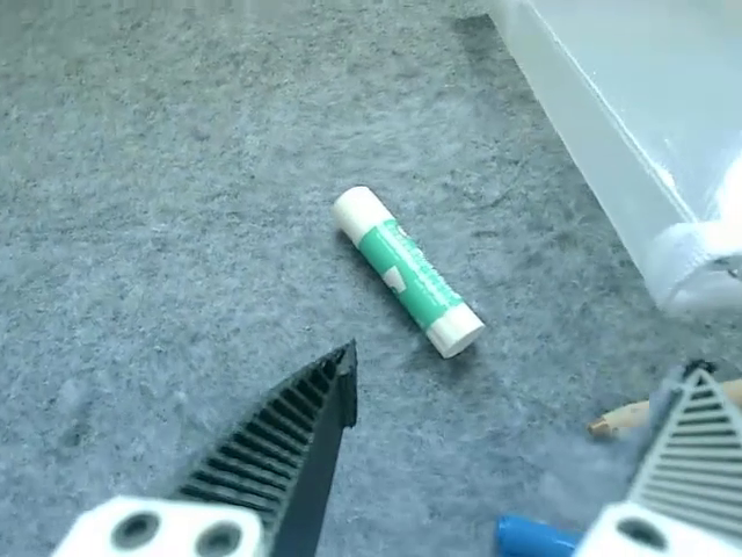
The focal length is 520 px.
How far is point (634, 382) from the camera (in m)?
0.20
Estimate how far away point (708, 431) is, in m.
0.08
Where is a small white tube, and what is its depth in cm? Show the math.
Location: (436, 308)
Endpoints: (345, 193), (468, 346)
Apparent size = sqrt((468 - 345)^2 + (346 - 193)^2) = 196 px
Physical size ≈ 8.0 cm
Distance = focal length * physical size / apparent size = 520 * 8.0 / 196 = 21.2 cm
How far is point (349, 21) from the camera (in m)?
0.29
